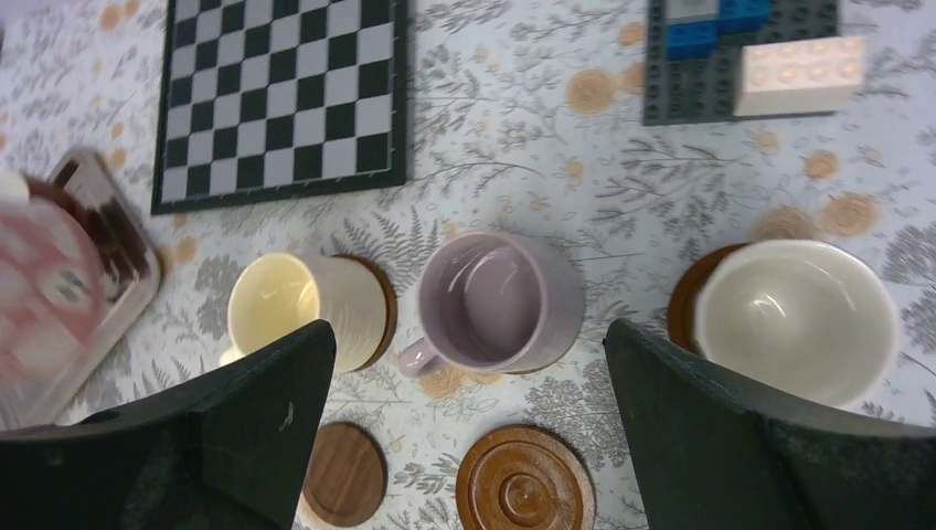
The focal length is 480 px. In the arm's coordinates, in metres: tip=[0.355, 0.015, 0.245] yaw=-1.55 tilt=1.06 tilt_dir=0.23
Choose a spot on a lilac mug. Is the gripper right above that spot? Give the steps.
Lilac mug: pixel (498, 293)
Spot straight below the gripper: (576, 334)
Error right in the picture ≈ -0.067 m
Error up in the picture ≈ 0.034 m
Picture right, in the arm's axes = (cos(yaw), sin(yaw)) = (cos(-1.55), sin(-1.55)) = (0.021, -1.000)
Picture up, in the arm's axes = (-sin(yaw), cos(yaw)) = (1.000, 0.021)
Move = error right * picture right + error up * picture up = -0.067 * (0.021, -1.000) + 0.034 * (1.000, 0.021) = (0.033, 0.068) m
Target = tip + move = (0.355, 0.015) + (0.033, 0.068) = (0.388, 0.083) m
Distance to move = sqrt(0.033^2 + 0.068^2) = 0.076 m
Lined up (within 0.02 m)? 0.076 >= 0.02, so no
